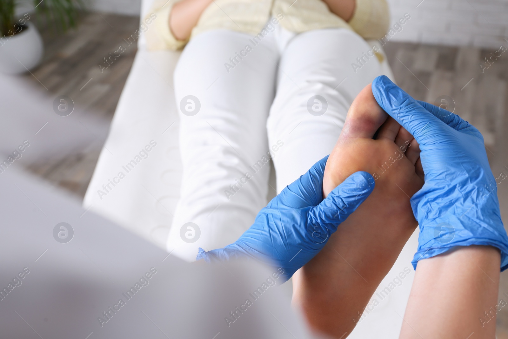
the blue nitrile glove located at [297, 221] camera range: 42.1 cm.
